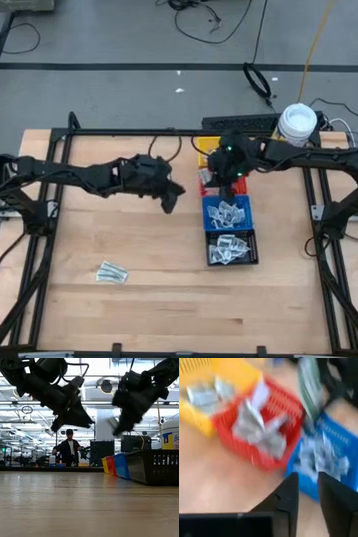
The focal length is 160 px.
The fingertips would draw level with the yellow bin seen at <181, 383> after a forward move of 186 mm.
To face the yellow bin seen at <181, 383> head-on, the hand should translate 193 mm to the left and 68 mm up.
